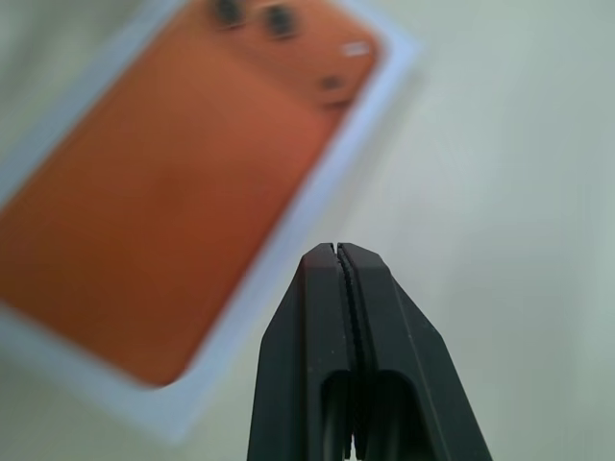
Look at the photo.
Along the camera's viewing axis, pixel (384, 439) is 6.1 centimetres out.
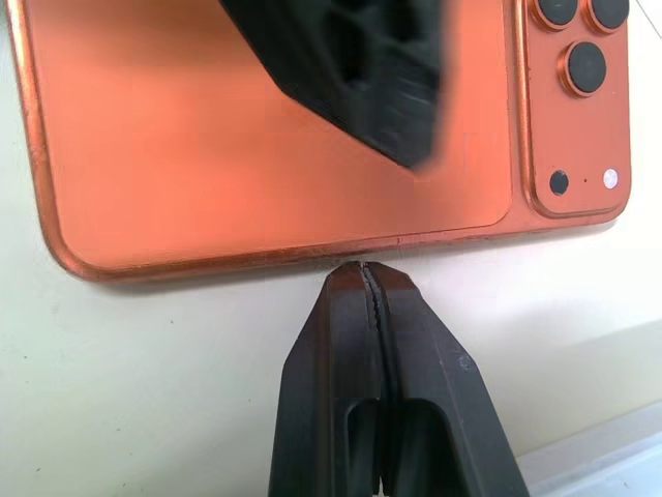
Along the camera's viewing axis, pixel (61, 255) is 8.0 centimetres out.
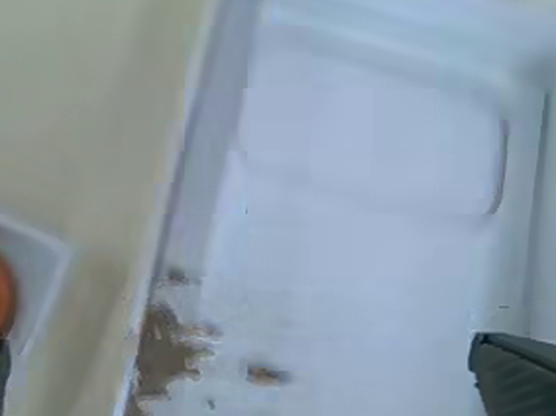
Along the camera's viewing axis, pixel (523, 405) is 9.2 centimetres out.
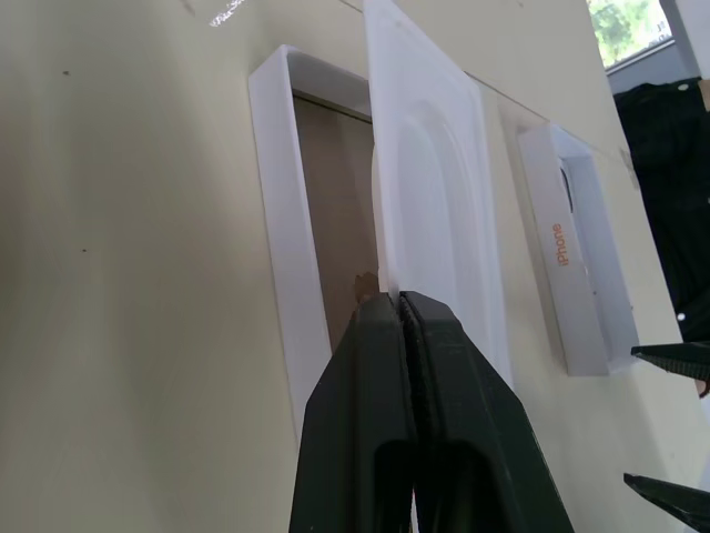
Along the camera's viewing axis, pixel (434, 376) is 6.5 centimetres out.
